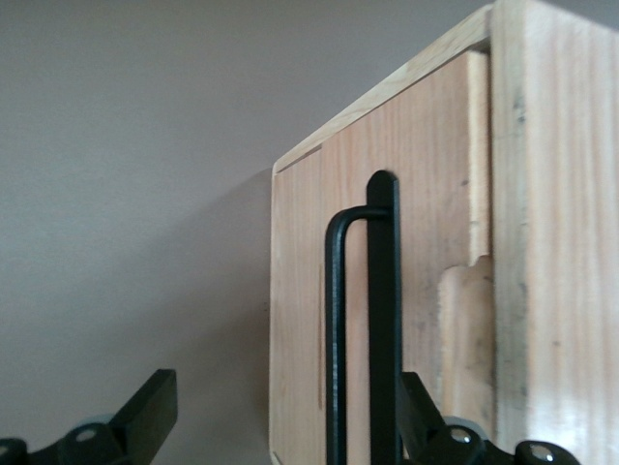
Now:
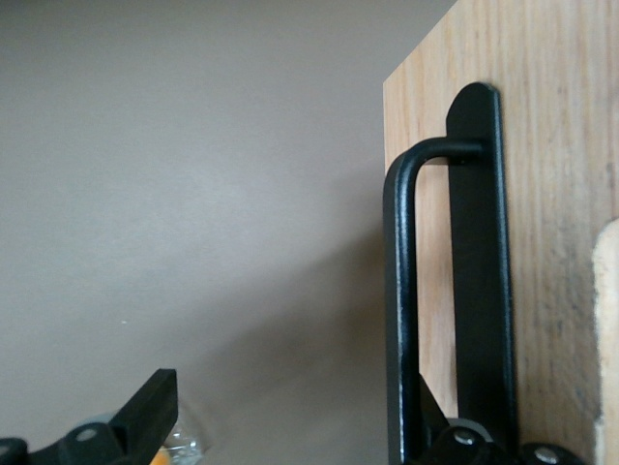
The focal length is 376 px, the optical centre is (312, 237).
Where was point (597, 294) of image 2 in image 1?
moved
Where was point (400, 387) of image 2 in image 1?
on the gripper
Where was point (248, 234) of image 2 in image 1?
[3, 242]
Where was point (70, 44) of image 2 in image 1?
out of view
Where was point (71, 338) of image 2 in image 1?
out of view
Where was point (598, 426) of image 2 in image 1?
moved
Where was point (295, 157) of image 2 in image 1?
[65, 164]
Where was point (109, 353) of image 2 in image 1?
out of view
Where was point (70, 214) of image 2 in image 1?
out of view
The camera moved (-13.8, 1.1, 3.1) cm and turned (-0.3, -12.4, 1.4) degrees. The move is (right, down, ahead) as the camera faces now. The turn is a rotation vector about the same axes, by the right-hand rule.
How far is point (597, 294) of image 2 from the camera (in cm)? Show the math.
Same point in image 1: it moved, so can't triangulate
Depth ≈ 9.4 cm
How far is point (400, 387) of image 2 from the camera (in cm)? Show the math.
Same point in image 1: it moves with the camera, so can't triangulate
Depth ≈ 11.1 cm
